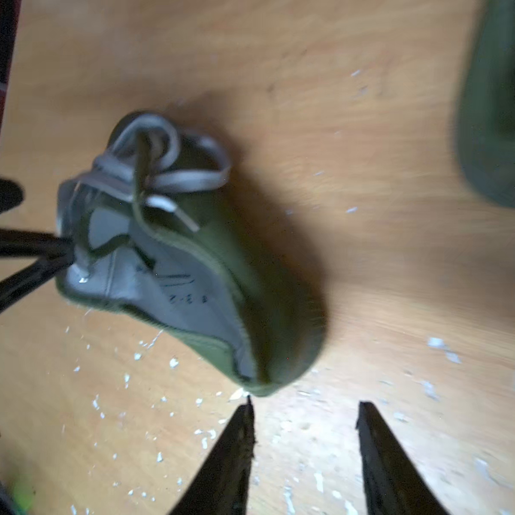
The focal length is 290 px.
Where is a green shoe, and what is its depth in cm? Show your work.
Position in the image: (174, 265)
Opposite edges: (67, 181), (323, 313)
Apparent size = √((323 − 67)² + (313 − 181)²) = 288 px
Actual size ≈ 17.8 cm
Depth = focal length × actual size ÷ apparent size = 290 × 17.8 ÷ 288 = 17.9 cm
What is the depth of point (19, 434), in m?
0.367
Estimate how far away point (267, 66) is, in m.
0.233
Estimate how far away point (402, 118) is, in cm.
18.3
